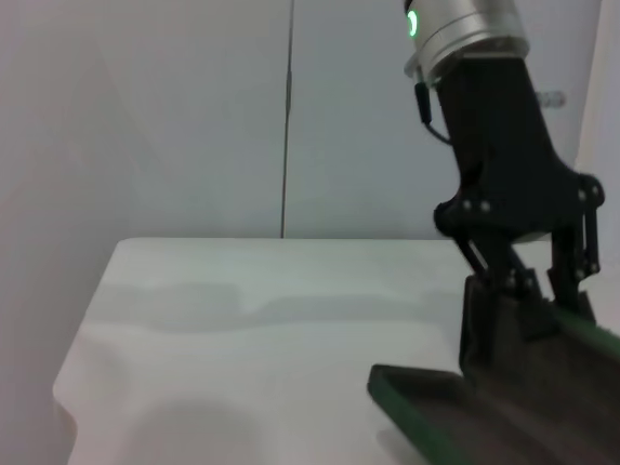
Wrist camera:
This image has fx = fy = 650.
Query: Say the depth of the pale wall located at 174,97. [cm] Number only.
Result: 74.3
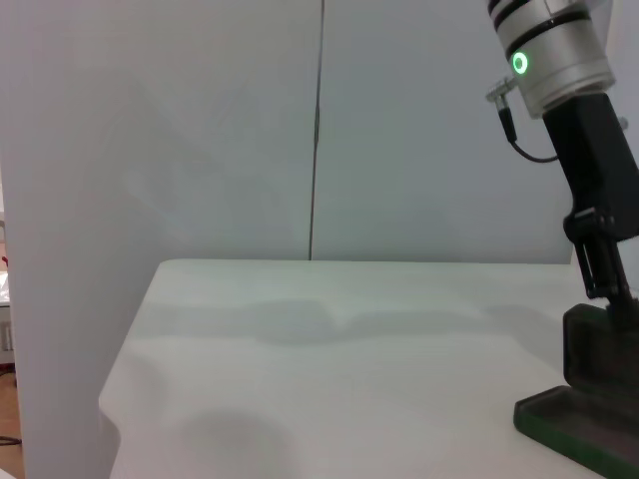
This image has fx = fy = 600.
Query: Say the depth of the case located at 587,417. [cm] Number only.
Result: 42.0
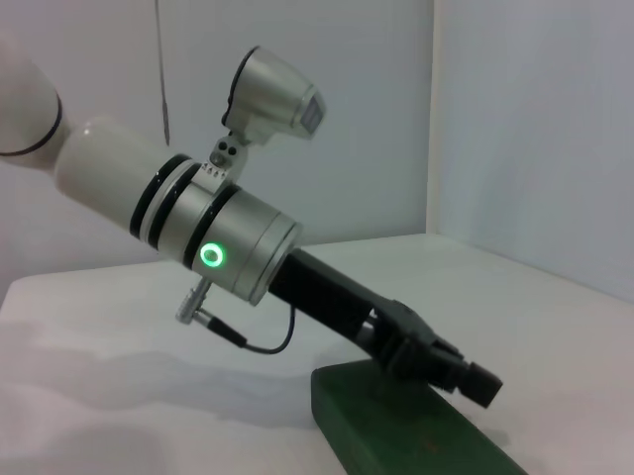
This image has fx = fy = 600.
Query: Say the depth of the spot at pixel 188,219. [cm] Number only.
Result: 33.0
